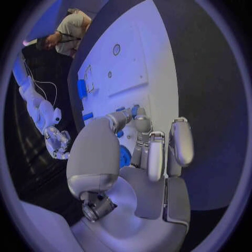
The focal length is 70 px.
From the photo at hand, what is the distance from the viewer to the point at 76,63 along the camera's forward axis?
28.0cm

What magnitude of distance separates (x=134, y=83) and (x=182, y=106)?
91 mm

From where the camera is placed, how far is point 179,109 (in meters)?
0.097

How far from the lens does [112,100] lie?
17.6cm

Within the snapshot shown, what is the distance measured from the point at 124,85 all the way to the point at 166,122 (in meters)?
0.101

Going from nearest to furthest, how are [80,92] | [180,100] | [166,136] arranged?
[180,100], [166,136], [80,92]

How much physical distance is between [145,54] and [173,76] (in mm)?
60

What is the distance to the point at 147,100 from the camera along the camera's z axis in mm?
124

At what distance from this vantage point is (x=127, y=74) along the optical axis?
12.7cm

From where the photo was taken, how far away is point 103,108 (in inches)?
8.00

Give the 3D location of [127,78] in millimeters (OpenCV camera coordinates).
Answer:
(1, -77, 130)

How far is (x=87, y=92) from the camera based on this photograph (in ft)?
0.806

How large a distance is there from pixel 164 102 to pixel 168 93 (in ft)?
0.047

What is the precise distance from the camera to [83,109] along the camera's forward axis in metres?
0.315

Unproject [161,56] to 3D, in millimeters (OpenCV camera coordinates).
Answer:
(58, -94, 89)

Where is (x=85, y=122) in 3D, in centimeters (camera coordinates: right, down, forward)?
(-19.8, -1.6, 31.0)

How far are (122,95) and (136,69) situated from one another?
57 millimetres

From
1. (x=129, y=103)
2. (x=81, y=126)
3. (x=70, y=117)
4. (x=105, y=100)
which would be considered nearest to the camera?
(x=129, y=103)

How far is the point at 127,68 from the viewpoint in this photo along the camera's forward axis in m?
0.125

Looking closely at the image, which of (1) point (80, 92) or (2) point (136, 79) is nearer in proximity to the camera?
(2) point (136, 79)

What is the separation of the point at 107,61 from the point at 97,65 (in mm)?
45

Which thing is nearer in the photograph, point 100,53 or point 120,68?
point 120,68
